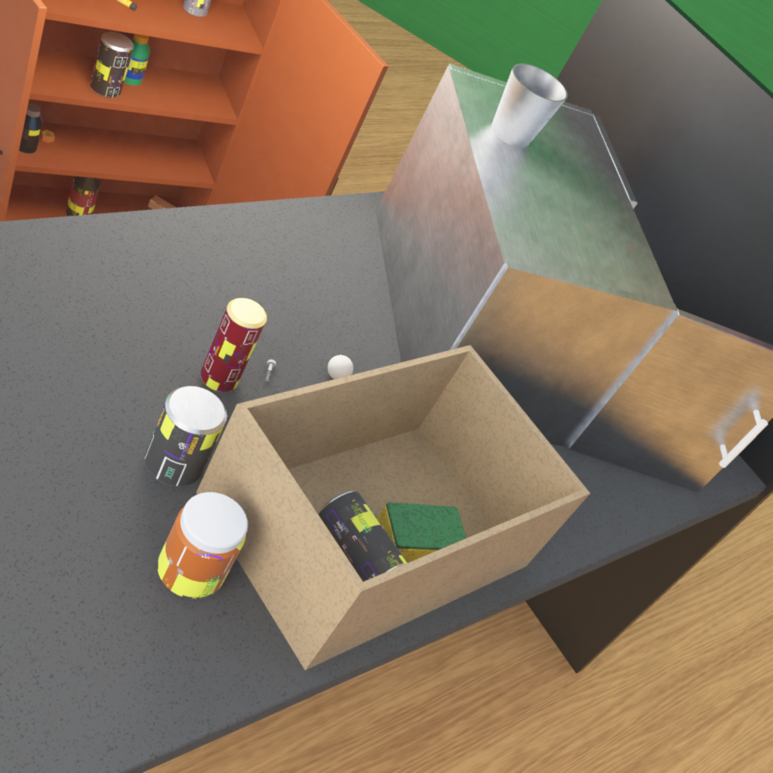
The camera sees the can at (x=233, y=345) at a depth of 1.35 m.
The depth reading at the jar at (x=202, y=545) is 1.12 m.
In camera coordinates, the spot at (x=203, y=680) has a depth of 1.13 m.
